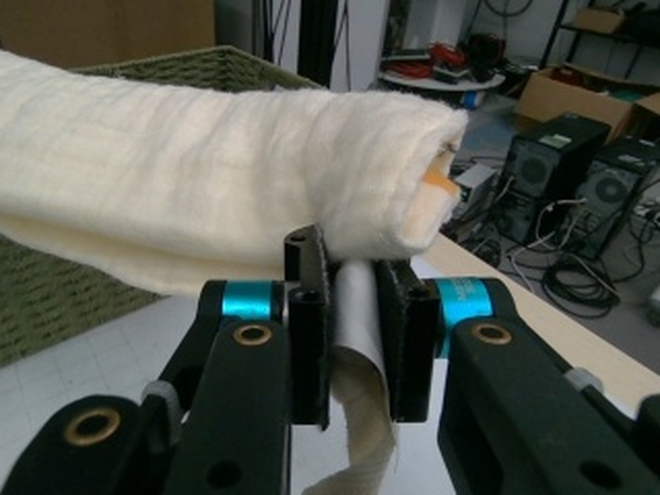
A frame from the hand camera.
<question>Taking the surface at (368, 413) as the reference, how far behind it is the surface at (40, 353) in depth? Reply in plain English.</question>
<answer>The surface at (40, 353) is farther by 0.7 ft.</answer>
<question>What's the camera depth reading for the surface at (388, 44)? Reply in plain English.</question>
<answer>The camera is 9.1 ft from the surface at (388, 44).</answer>
<question>In this photo, does the surface at (630, 320) lie less than 6.1 ft from the point the shot was taken from?</question>
<answer>yes</answer>
